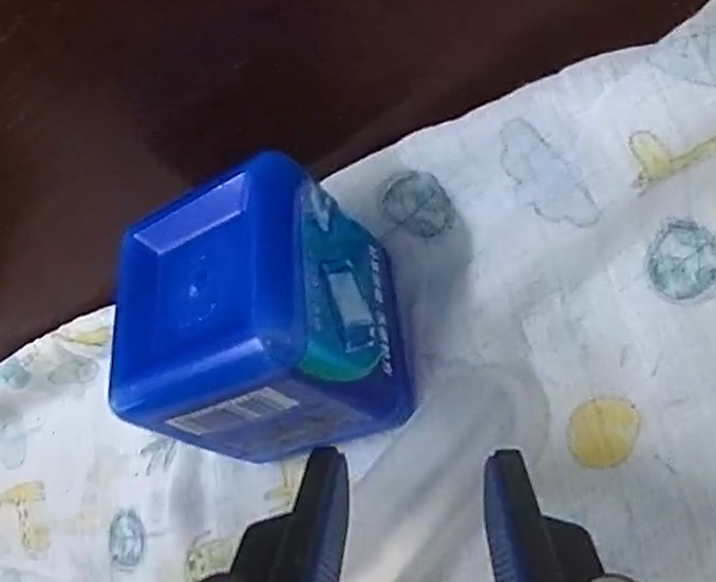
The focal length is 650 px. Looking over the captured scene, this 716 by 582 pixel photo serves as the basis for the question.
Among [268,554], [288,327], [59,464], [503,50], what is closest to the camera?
[268,554]

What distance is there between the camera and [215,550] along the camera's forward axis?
16.9 centimetres

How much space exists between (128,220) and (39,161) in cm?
3.3

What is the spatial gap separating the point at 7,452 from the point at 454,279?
21.1 centimetres

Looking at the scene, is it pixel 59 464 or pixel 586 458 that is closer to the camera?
pixel 586 458

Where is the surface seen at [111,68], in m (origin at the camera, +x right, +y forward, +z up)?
(-0.058, 0.136, 0.051)

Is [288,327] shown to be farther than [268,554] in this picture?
Yes

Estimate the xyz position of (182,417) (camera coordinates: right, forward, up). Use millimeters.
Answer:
(-38, 135, -27)

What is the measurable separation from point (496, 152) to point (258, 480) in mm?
106

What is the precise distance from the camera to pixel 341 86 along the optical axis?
14.9 centimetres

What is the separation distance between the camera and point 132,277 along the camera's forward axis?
5.85 inches

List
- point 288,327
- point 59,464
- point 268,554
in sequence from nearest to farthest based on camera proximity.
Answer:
point 268,554 → point 288,327 → point 59,464

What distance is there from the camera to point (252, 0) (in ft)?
0.418

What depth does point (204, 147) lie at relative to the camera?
0.525ft

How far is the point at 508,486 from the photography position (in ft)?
0.340

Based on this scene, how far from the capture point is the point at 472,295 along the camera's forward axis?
0.499ft

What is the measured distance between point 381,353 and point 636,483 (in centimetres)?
6.2

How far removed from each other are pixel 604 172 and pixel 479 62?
0.041 metres

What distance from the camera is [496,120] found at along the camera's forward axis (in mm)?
146

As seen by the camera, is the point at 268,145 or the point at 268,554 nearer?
the point at 268,554

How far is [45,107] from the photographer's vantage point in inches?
5.59

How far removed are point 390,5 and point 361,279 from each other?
6.2cm

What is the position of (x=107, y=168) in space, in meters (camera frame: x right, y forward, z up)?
(-0.067, 0.162, 0.032)
